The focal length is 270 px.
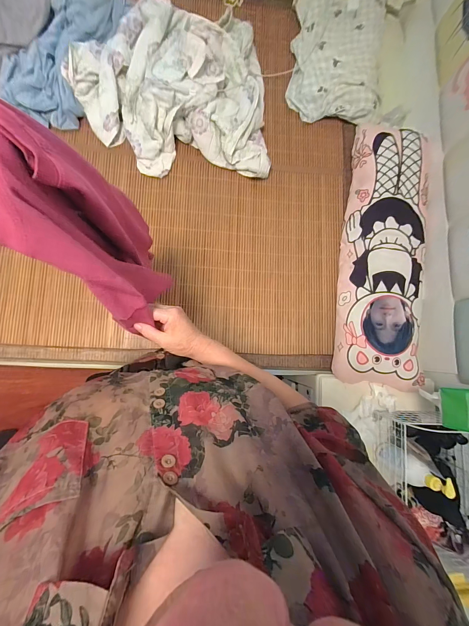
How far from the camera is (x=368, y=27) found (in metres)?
1.005

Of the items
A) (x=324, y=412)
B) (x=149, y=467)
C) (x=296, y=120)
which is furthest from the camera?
(x=296, y=120)

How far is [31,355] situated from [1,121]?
2.705 feet

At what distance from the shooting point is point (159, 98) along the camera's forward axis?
2.860 feet

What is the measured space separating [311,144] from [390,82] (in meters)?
0.450

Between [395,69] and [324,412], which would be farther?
[395,69]

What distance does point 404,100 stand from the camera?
107.5 centimetres

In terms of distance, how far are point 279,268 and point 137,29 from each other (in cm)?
96.8

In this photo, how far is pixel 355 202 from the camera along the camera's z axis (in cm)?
95.1

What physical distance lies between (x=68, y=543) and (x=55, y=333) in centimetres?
83.1

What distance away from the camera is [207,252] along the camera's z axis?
3.102 feet

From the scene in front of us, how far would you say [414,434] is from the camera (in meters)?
0.885

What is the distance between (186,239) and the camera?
3.110ft

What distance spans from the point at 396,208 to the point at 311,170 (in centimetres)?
34.2

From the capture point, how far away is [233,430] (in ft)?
0.887

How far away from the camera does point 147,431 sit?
26.6 cm

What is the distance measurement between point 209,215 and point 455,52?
96.5 cm

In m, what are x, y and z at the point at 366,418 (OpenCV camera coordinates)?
(0.407, 0.325, 0.823)

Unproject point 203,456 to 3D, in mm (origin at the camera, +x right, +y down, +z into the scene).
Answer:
(-28, 129, 241)

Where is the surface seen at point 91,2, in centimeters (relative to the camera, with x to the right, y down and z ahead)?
(-48.4, -105.2, 90.7)

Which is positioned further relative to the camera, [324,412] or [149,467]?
[324,412]

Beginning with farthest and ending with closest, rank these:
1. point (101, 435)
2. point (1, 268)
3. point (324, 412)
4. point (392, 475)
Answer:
1. point (1, 268)
2. point (392, 475)
3. point (324, 412)
4. point (101, 435)

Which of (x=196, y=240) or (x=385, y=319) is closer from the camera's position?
(x=385, y=319)
